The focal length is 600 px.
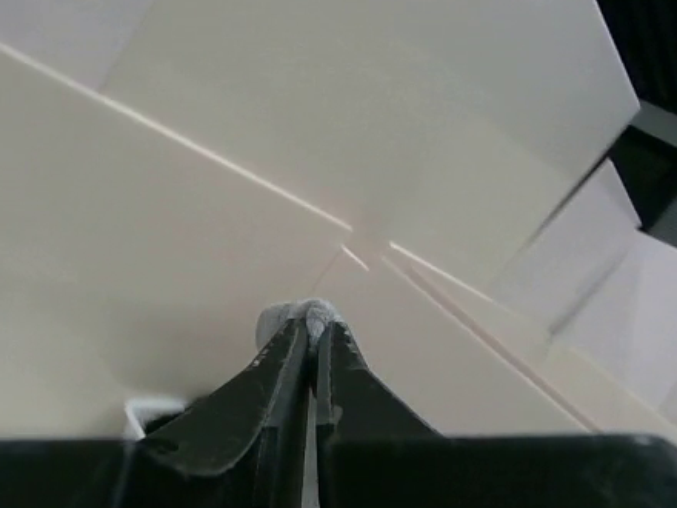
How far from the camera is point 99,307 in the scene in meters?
0.86

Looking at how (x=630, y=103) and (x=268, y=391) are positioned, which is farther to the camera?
(x=630, y=103)

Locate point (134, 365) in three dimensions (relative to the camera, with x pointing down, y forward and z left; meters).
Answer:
(0.182, 0.972, 0.333)

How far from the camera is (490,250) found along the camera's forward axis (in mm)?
1397

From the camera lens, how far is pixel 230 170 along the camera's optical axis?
849mm

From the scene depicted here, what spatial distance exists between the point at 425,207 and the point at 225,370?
49.0 centimetres

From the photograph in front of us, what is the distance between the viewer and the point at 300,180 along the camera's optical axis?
37.12 inches

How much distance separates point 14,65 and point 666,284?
1845 mm

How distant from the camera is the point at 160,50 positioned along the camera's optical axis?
69.8cm

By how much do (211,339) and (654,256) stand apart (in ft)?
4.89

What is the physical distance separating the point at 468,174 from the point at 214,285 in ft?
1.76

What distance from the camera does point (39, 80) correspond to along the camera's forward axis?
0.63 m

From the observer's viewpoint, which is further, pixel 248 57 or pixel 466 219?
pixel 466 219

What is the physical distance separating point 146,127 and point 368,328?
1.646 ft

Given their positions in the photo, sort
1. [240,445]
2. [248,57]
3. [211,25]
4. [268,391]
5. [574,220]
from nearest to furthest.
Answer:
[240,445], [268,391], [211,25], [248,57], [574,220]

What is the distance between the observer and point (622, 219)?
170.4cm

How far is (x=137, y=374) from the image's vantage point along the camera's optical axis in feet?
3.25

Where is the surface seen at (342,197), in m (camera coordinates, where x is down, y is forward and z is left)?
(-0.095, 1.020, -0.006)

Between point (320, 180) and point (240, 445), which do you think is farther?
point (320, 180)

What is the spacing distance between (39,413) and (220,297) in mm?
328

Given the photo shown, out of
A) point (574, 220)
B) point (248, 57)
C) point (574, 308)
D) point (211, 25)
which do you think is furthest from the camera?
point (574, 308)

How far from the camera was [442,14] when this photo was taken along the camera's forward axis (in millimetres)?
883

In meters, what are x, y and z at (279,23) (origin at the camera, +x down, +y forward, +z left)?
(-0.289, 0.760, 0.075)
